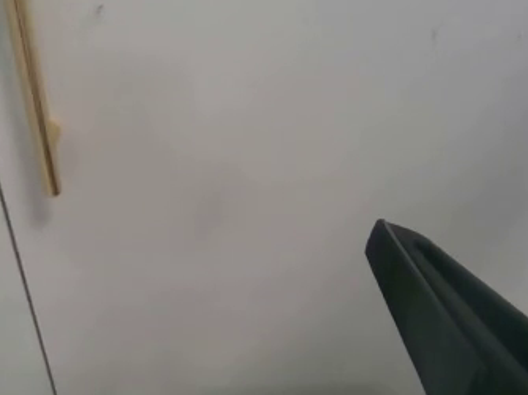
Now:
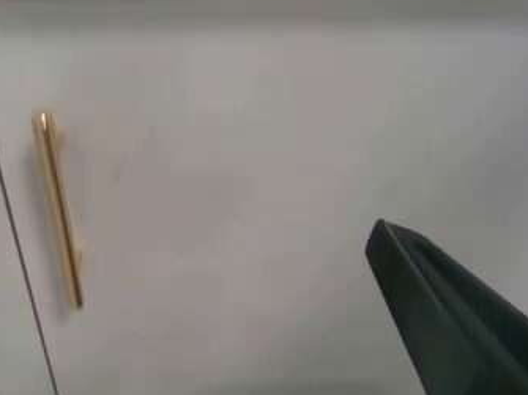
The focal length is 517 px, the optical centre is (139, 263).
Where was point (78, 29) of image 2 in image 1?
out of view
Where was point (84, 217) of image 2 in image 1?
[60, 75]
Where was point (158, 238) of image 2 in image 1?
[154, 107]
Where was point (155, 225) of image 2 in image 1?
[149, 87]
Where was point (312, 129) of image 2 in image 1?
out of view
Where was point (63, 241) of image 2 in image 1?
[35, 105]
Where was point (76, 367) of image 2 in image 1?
[58, 301]
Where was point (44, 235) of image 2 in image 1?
[12, 103]
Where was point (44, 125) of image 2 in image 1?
out of view
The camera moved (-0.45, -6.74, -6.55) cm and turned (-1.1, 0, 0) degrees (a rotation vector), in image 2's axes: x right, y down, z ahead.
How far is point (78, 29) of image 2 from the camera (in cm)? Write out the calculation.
Same point in image 1: out of view, so can't triangulate
Estimated depth ~ 22.8 cm
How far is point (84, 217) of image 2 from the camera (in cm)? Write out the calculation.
Same point in image 1: (60, 75)
Lens distortion: small
Corrected for the turn = (60, 75) rotated by (1.1, 0, 0) degrees = (59, 64)
Shift in y = 64 - 217 = -153 px
Pixels from centre = 64 - 263 = -199 px
Depth = (focal length * move down - pixels from centre * move ahead) / shift = (517 * (-6.74) - (-199) * (-6.55)) / (-153) = (-3484.58 - 1303.45) / (-153) = -4788.03 / (-153) = 31.3 cm
